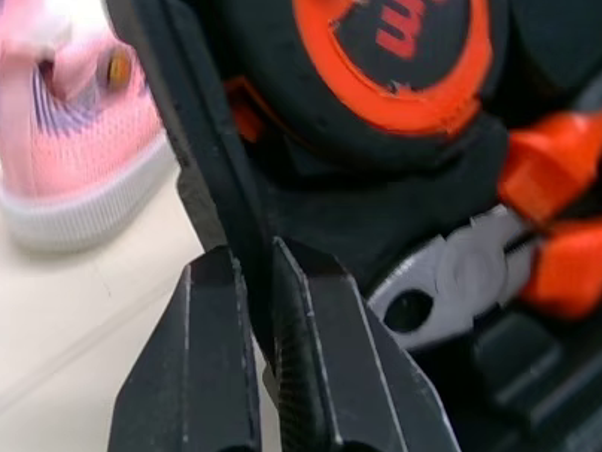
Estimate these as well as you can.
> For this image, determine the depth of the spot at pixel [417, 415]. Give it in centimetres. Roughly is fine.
6 cm
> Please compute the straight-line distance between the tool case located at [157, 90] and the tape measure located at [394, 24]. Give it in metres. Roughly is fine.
0.04 m
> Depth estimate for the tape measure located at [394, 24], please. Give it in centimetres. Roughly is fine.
10 cm
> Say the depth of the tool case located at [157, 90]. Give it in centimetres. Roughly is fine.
10 cm
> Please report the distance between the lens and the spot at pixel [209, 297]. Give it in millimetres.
74 mm
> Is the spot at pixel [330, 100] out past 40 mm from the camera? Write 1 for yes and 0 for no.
1
